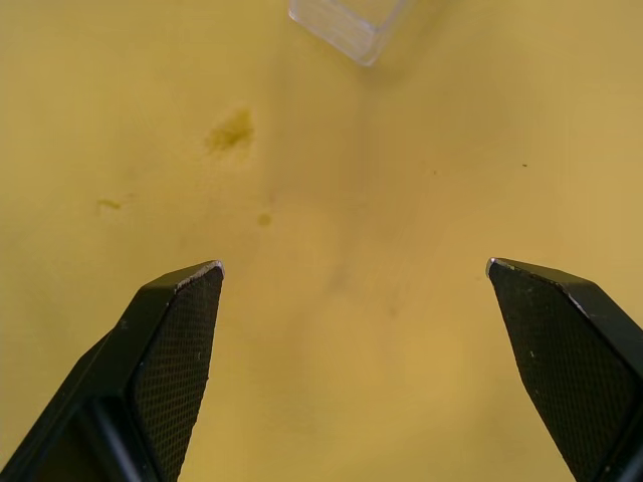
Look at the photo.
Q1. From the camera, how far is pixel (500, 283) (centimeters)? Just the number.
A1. 9.7

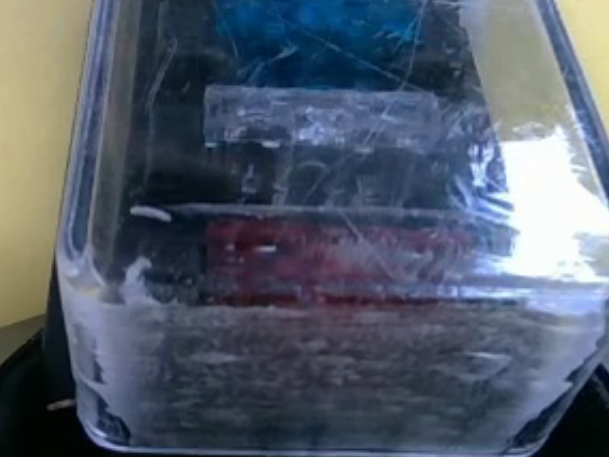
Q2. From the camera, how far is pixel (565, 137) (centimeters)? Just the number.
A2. 6.8

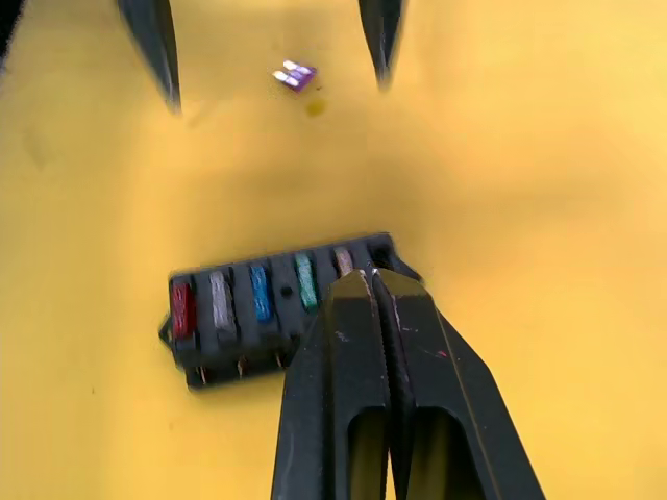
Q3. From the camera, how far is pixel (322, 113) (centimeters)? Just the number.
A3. 22.3

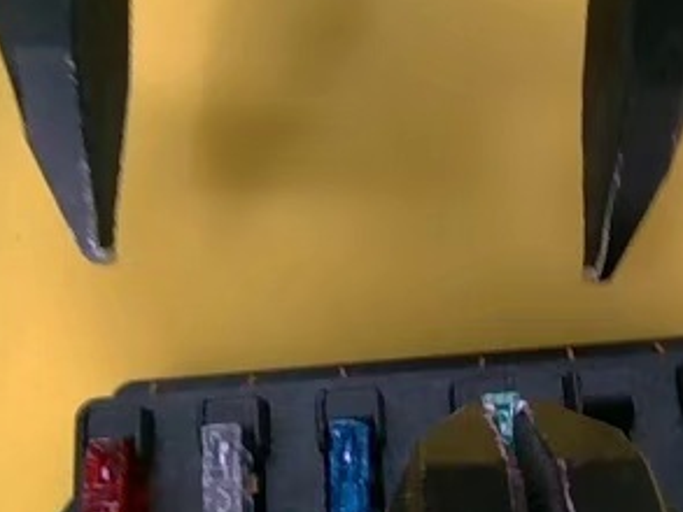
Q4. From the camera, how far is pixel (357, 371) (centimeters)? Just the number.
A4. 13.7

